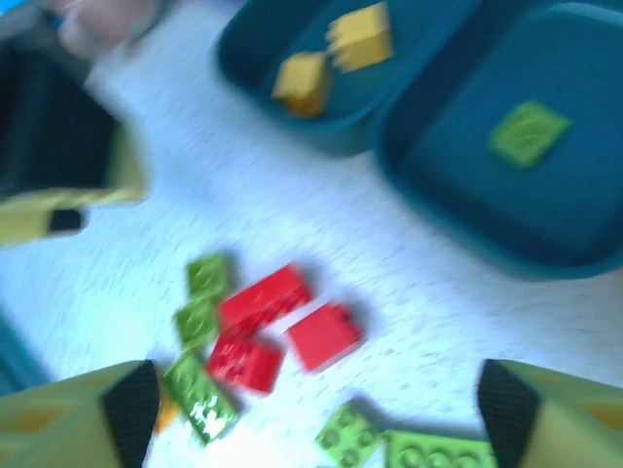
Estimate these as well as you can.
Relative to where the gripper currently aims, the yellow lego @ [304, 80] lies 1.0 cm to the left and 5.0 cm up.
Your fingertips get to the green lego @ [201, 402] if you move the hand 8.2 cm to the left, 15.6 cm down and 12.5 cm forward.
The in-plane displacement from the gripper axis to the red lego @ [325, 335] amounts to 0.6 cm to the right and 9.4 cm down.
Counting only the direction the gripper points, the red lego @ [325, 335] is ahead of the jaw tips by 12.6 cm.
